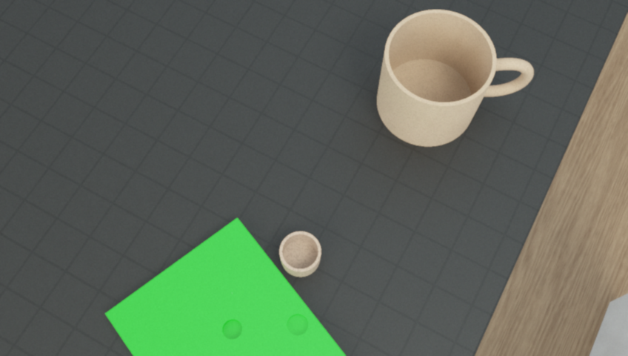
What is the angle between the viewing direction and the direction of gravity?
Roughly 22°

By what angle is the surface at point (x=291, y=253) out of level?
Roughly 0°

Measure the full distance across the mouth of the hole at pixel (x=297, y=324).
Roughly 17 mm

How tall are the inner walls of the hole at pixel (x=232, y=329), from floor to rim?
Roughly 6 mm

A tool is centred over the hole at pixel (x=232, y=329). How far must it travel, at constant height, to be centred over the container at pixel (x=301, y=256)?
Roughly 81 mm

